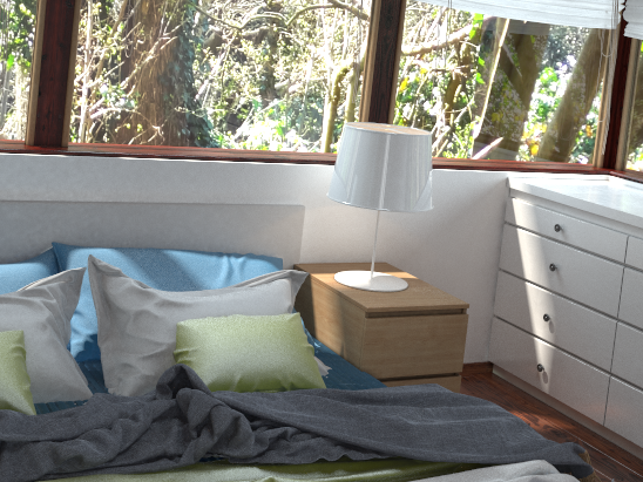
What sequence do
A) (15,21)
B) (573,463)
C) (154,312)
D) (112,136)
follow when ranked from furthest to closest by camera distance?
(112,136) → (15,21) → (154,312) → (573,463)

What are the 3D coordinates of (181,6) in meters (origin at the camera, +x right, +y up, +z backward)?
(-0.53, 0.88, -3.80)

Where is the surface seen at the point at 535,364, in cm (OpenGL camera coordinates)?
(89, -51, -437)

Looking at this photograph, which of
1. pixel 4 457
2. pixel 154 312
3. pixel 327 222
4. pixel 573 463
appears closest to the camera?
pixel 4 457

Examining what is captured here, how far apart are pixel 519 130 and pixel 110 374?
2.30 meters

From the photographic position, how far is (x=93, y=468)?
8.21ft

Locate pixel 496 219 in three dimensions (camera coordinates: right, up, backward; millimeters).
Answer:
(775, 96, -4535)

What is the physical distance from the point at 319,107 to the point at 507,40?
0.98 meters

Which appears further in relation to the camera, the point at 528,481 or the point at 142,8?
the point at 142,8

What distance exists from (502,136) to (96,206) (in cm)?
191

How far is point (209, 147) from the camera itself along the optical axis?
3994 mm

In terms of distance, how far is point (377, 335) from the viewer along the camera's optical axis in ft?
11.8

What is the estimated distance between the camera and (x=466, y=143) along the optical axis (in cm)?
454

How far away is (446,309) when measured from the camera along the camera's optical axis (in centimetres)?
372

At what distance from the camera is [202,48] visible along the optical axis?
3.88 meters

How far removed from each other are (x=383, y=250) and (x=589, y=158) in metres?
1.26

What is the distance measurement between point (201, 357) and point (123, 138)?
1069 millimetres

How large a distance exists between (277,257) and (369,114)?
73cm

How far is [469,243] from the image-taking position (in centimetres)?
450

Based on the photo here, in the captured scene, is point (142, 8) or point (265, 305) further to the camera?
point (142, 8)

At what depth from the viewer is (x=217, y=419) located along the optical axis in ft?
8.40

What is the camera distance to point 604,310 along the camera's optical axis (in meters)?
3.99

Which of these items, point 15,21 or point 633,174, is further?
point 633,174
